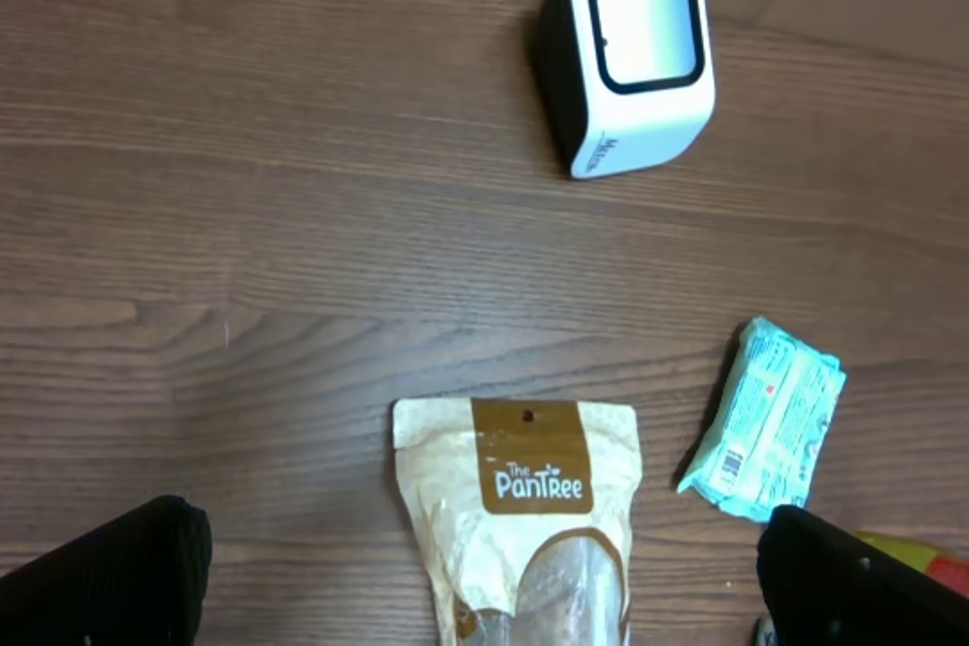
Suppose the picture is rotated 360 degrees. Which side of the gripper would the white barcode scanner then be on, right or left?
right

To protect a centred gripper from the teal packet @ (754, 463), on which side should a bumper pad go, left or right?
right

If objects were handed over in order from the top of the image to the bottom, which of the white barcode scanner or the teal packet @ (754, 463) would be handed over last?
the teal packet

